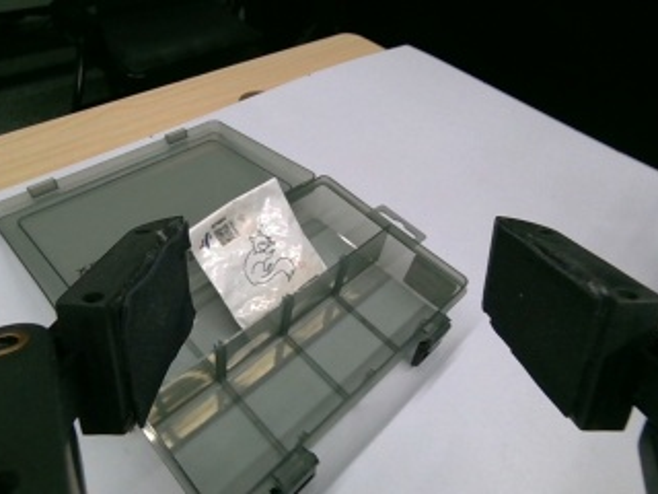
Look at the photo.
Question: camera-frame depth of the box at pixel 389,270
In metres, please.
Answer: 0.329m.

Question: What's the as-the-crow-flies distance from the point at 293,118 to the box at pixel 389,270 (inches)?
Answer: They're about 8.0in apart.

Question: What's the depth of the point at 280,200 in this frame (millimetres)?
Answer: Somewhere near 302mm.

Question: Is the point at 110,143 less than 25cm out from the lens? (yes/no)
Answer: no

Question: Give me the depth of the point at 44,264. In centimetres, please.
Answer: 27.3cm.

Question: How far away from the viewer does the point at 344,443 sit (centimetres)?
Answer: It's about 24.5cm away.

